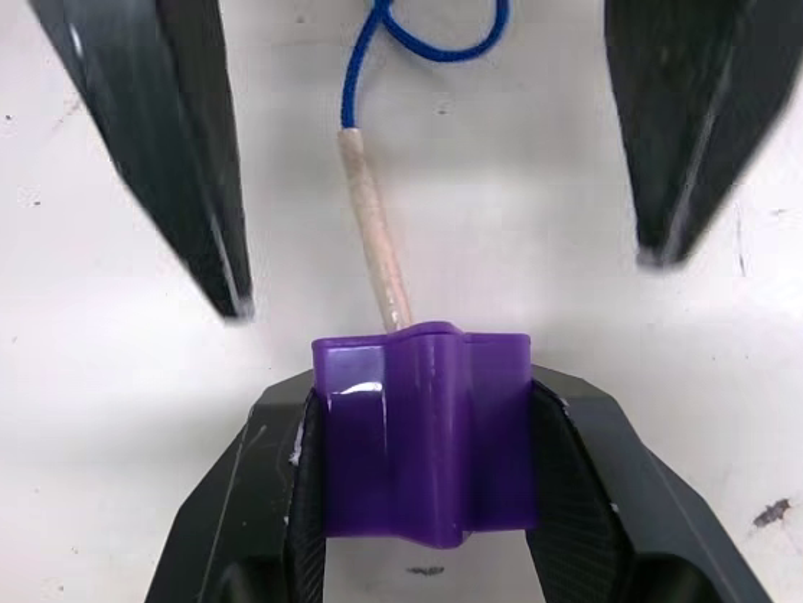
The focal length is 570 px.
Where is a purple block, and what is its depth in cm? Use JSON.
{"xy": [423, 432], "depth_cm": 7.6}
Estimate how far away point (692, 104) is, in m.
0.060
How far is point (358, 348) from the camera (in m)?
0.083
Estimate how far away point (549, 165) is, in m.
0.106
